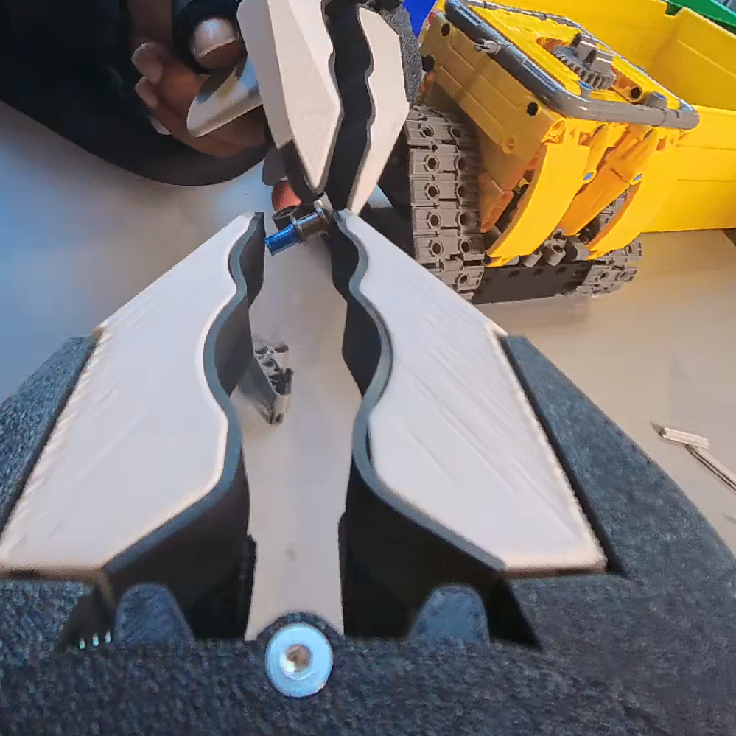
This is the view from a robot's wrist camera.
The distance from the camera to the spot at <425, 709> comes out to 0.054 m.
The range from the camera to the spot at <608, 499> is 0.077 m.
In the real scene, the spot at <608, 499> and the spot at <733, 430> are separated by 0.286 m, point to point.
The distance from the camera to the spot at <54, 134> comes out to 0.264 m.
